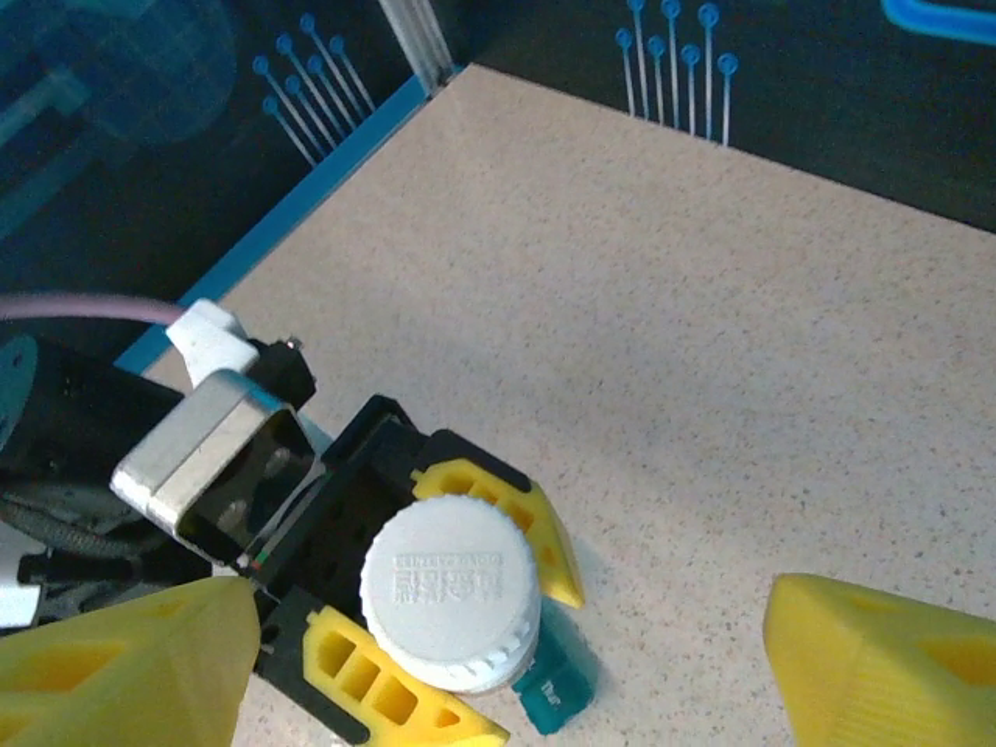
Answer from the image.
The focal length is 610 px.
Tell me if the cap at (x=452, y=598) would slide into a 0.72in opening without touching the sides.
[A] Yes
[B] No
B
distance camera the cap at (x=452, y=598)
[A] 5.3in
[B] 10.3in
A
